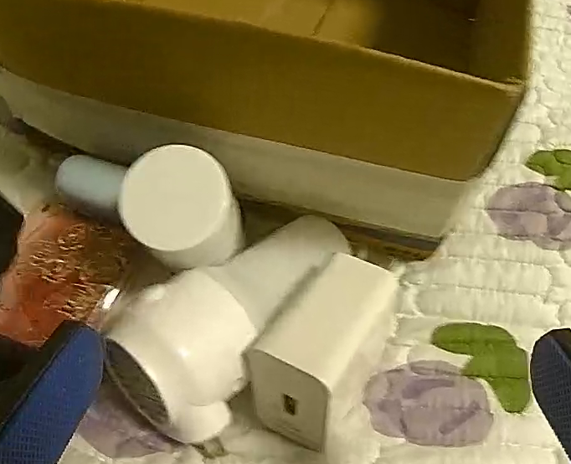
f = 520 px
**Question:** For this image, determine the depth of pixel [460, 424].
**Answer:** Approximately 17.0 centimetres

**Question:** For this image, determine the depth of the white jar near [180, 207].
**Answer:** Approximately 15.9 centimetres

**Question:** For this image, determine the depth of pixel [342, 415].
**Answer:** Approximately 17.1 centimetres

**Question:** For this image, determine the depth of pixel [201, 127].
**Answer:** Approximately 17.3 centimetres

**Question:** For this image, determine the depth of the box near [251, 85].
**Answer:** Approximately 15.0 centimetres

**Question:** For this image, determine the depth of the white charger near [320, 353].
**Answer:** Approximately 14.9 centimetres

